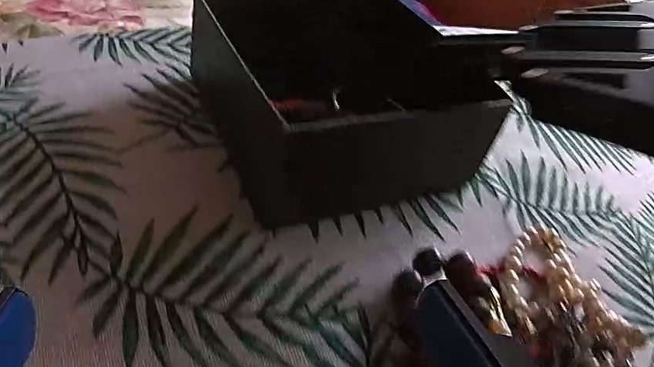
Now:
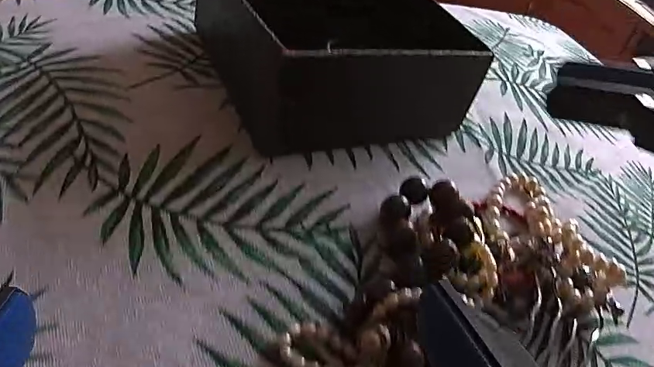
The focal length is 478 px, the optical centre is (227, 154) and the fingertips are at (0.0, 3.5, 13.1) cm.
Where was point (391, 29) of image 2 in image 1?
[399, 59]
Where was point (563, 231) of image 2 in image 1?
[584, 294]
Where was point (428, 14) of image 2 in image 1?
[441, 53]
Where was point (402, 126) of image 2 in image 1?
[414, 184]
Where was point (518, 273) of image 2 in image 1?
[537, 345]
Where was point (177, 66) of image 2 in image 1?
[172, 122]
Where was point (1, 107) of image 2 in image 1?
out of view
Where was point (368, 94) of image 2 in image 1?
[376, 153]
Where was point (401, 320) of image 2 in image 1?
out of view
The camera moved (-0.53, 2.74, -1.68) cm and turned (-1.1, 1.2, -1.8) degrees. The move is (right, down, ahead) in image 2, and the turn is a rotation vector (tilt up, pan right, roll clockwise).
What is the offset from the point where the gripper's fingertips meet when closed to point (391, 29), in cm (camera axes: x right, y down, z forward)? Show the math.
Match in image 1: (399, 59)
Lens distortion: too large to triangulate
Depth ~ 29.2 cm
Right of the camera ~ 10.8 cm
Down from the camera ~ -8.2 cm
Offset = (right, down, depth) - fingertips = (10.8, -8.2, 29.2) - (0.0, 3.5, 13.1) = (10.8, -11.7, 16.1) cm
If I closed now, would that point be between the fingertips? no
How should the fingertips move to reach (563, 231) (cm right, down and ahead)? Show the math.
Match in image 1: (584, 294)
Lens distortion: too large to triangulate
Depth ~ 17.6 cm
Right of the camera ~ 15.3 cm
Down from the camera ~ 3.5 cm
Offset = (right, down, depth) - fingertips = (15.3, 3.5, 17.6) - (0.0, 3.5, 13.1) = (15.3, 0.0, 4.5) cm
If I closed now, would that point be between the fingertips? no
